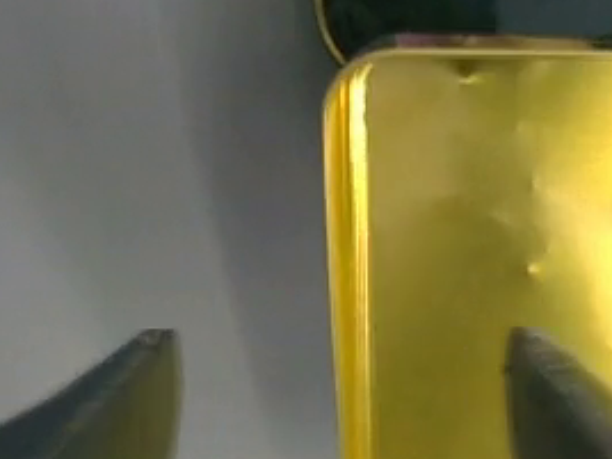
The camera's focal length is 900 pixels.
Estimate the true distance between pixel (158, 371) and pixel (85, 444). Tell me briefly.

Straight line: 3.5 centimetres.

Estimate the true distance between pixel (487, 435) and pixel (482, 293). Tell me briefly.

Straight line: 3.9 centimetres.

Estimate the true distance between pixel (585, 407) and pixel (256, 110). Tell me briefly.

Straight line: 23.1 centimetres.

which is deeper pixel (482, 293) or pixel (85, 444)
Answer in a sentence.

Pixel (482, 293), it's more distant.

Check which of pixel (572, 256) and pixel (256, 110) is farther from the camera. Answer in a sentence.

My answer is pixel (256, 110).

